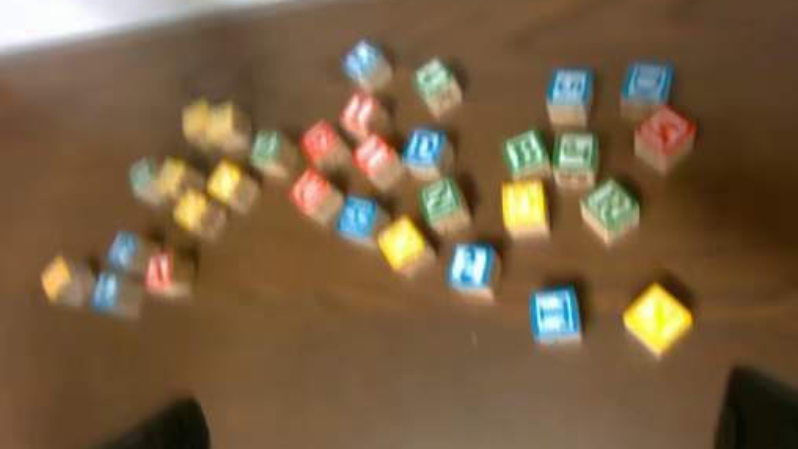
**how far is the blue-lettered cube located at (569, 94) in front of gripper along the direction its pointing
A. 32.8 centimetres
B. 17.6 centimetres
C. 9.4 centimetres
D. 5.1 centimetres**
A.

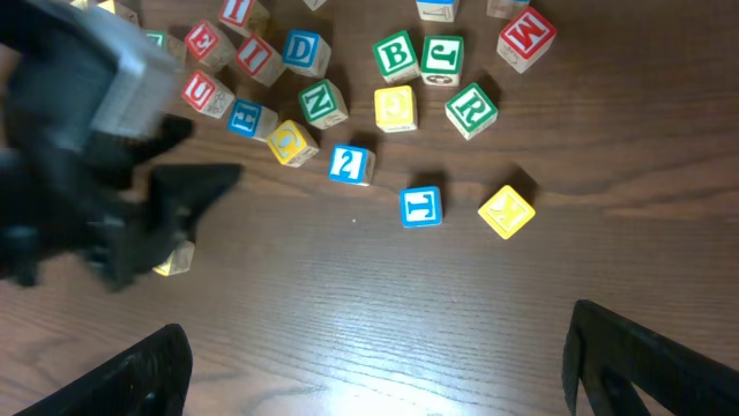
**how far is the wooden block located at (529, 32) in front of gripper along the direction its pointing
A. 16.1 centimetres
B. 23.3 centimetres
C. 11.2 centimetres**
B.

